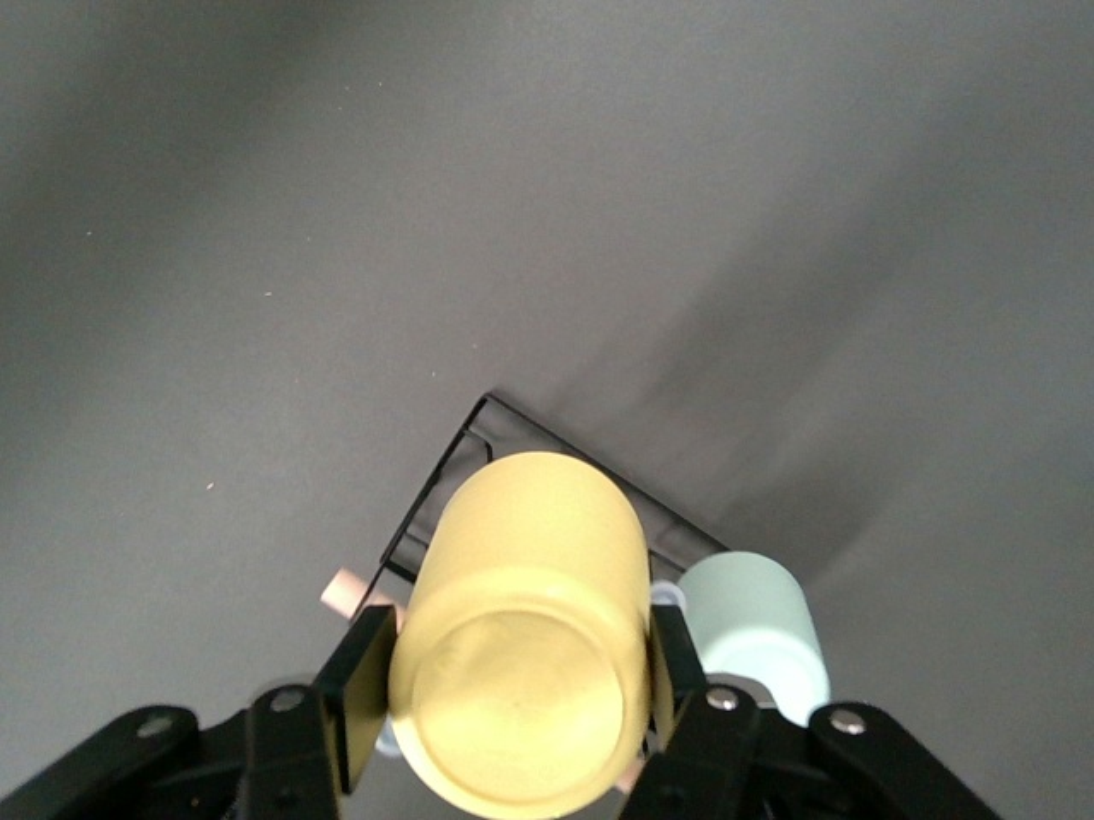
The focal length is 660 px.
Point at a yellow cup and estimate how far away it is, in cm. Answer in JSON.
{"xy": [522, 651], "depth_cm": 13.5}
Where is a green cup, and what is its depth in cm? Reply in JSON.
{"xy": [754, 629], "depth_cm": 28.1}
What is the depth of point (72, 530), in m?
0.426
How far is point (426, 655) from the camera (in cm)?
13.7
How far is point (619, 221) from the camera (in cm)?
39.6
